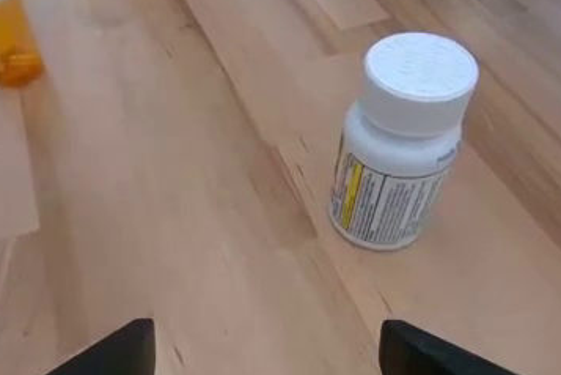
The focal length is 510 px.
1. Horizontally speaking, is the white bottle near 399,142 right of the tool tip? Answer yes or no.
Yes.
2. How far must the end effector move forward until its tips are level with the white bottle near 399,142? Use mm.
Around 113 millimeters.
